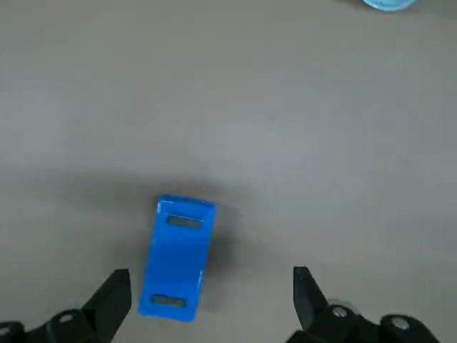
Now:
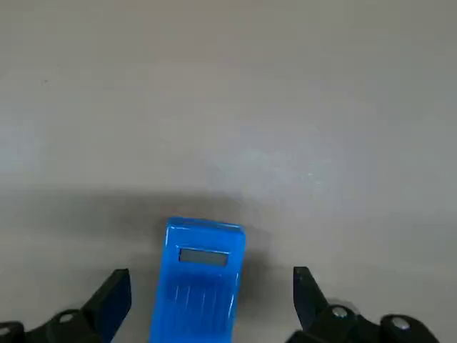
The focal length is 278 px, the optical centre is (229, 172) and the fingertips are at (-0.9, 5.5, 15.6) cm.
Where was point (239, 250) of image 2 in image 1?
[210, 219]
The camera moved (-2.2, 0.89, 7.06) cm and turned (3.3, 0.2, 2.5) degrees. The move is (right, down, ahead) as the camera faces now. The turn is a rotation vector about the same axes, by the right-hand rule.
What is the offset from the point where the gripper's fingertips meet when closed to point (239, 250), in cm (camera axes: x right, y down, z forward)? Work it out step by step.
In image 1: (210, 219)
Lens distortion: small
With the camera's turn undone = (210, 219) rotated by (-3.3, -0.2, -2.5) degrees = (211, 236)
Shift in x = 211 - 239 = -28 px
Pixels from centre = 211 - 229 = -18 px
Depth = (focal length × move right - pixels from centre × move ahead) / shift = (278 × (-2.2) - (-18) × 7.06) / (-28) = (-611.6 - (-127.08)) / (-28) = -484.52 / (-28) = 17.3 cm
Right of the camera = (x - centre x) × depth / focal length = (239 - 229) × 17.3 / 278 = 0.6 cm
Down from the camera = (y - centre y) × depth / focal length = (250 - 172) × 17.3 / 278 = 4.9 cm
Offset = (right, down, depth) - fingertips = (0.6, 4.9, 17.3) - (-0.9, 5.5, 15.6) = (1.5, -0.6, 1.7) cm
Between the fingers? no
